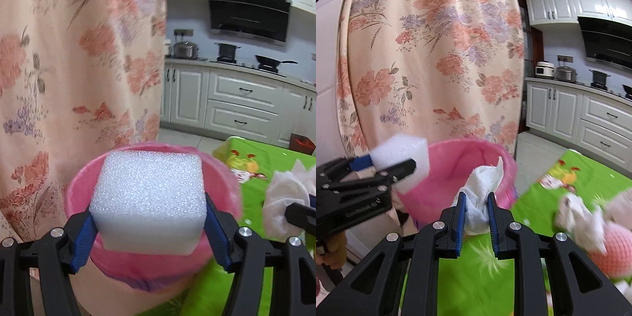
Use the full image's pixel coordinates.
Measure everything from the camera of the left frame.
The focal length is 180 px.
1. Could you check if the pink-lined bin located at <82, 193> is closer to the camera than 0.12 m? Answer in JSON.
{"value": false}
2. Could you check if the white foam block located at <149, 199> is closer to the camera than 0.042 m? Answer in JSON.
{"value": false}
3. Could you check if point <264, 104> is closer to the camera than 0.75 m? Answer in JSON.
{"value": false}
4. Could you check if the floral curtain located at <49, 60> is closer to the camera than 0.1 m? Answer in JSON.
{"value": false}
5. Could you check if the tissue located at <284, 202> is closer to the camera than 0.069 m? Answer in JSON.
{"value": false}
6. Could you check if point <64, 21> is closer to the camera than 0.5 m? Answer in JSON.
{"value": true}
